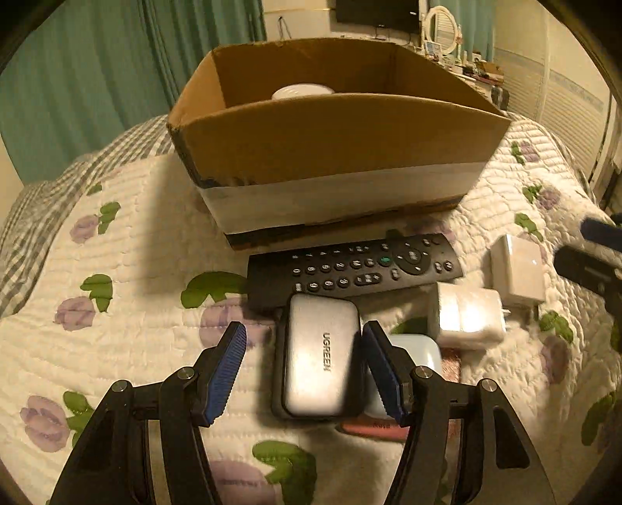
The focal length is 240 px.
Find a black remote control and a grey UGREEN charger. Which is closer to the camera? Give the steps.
Black remote control: at (340, 270), depth ≈ 14.8 cm
Grey UGREEN charger: at (318, 360), depth ≈ 10.5 cm
Compare the depths: 10.5 < 14.8
Closer to the camera: grey UGREEN charger
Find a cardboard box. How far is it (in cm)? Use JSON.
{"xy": [402, 135], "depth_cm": 10.5}
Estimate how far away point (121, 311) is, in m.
0.138
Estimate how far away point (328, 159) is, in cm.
11.2
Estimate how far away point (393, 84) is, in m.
0.221
